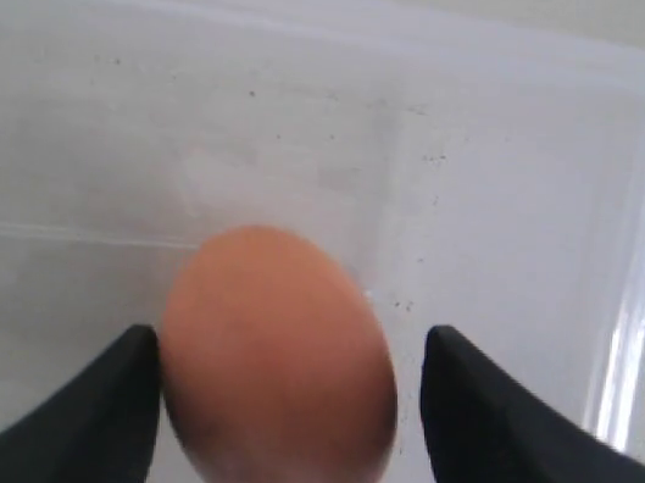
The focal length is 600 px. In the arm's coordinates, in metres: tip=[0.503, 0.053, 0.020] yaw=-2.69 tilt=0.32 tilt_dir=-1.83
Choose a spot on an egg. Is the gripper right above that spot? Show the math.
Egg: pixel (279, 375)
Where the gripper would land: (297, 366)
Gap right in the image ≈ -0.008 m
Gap up in the image ≈ 0.008 m
Image right, in the arm's axes = (cos(yaw), sin(yaw)) = (cos(-2.69), sin(-2.69)) = (-0.900, -0.436)
Image up, in the arm's axes = (-sin(yaw), cos(yaw)) = (0.436, -0.900)
Move = gap right × image right + gap up × image up = -0.008 × (-0.900, -0.436) + 0.008 × (0.436, -0.900) = (0.011, -0.004) m
New position = tip + move = (0.503, 0.053) + (0.011, -0.004) = (0.514, 0.049) m
Distance to move = √(0.011² + (-0.004)²) = 0.012 m
Lined up (within 0.02 m)? 0.012 < 0.02, so yes
